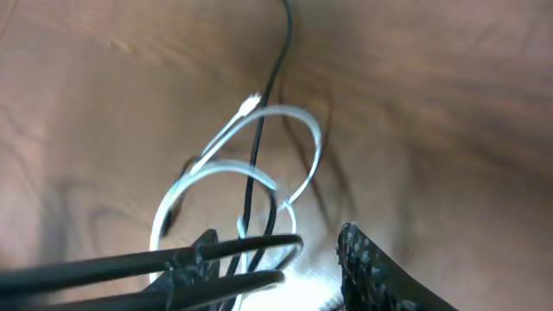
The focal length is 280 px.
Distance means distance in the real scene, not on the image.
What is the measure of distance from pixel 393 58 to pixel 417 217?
0.411ft

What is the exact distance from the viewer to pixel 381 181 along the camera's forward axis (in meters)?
0.209

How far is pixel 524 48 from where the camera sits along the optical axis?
0.613 feet

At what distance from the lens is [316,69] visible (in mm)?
254

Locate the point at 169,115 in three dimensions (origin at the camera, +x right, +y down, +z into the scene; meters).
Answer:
(-0.122, -0.046, 0.329)

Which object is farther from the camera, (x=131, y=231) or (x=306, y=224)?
(x=131, y=231)

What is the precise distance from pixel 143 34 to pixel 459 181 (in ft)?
1.347

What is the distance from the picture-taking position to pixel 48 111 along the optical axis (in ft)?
1.514

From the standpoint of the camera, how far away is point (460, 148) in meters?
0.191

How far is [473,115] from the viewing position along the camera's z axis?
19.2cm

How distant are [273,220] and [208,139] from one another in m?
0.112

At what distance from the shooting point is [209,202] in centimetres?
27.6

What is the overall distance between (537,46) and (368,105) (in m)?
0.111

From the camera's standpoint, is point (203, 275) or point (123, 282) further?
point (123, 282)

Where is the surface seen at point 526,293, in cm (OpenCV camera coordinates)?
(14.6, 8.0, 16.1)

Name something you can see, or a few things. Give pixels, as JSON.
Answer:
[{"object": "black cable", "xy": [257, 146]}, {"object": "white cable", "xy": [316, 136]}]

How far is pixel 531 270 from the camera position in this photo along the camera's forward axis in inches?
6.39

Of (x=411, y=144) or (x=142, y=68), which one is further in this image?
(x=142, y=68)
